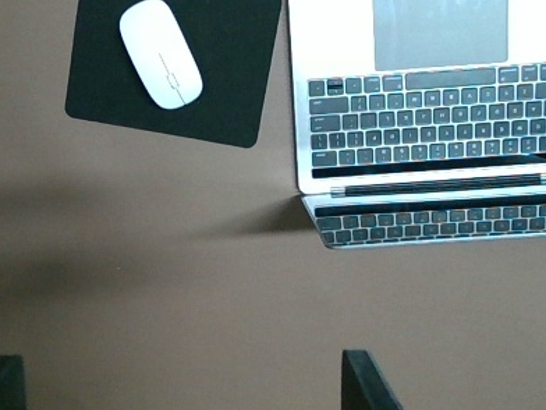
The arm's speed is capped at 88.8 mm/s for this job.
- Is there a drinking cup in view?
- No, there is no drinking cup in view.
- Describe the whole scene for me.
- A camera looks down on a brownish surface with an open silver laptop at the upper right and a white mouse on a black pad at the upper left. Dark gripper parts show along the bottom edge, and the middle of the surface is clear.
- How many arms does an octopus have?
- An octopus has eight arms.
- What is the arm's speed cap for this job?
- 88.8 mm/s
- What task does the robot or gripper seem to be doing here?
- Possibly handling items on a desk
- Tell me how far into the scene the bare brown desk @ (119,239) sits, measured from the camera. [cm] Return JSON.
- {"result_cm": 58.2}
